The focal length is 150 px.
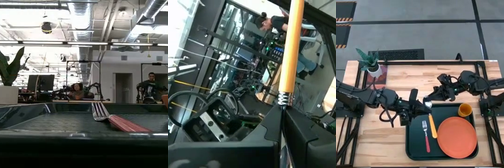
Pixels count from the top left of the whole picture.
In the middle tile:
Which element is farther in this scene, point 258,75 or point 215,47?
point 215,47

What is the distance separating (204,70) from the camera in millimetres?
4751

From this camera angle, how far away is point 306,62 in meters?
2.411

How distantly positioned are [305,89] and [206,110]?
8.063 feet

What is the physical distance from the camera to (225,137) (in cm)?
18.8

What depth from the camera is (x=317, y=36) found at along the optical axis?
6.761ft

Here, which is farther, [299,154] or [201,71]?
[201,71]

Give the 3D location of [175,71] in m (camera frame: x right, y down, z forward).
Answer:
(-1.421, -0.230, 2.982)

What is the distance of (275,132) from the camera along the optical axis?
0.065m

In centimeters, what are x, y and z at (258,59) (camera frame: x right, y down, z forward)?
(13.8, -49.4, 312.8)

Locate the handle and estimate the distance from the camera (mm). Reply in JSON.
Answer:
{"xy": [289, 51], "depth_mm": 99}

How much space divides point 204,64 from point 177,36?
1.000m

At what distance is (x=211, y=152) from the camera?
1.45 inches

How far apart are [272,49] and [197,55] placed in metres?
3.380

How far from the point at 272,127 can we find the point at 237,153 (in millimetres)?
37

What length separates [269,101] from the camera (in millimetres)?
1798

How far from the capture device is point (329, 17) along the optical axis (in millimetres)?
461

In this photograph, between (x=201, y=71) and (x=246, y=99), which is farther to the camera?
(x=201, y=71)
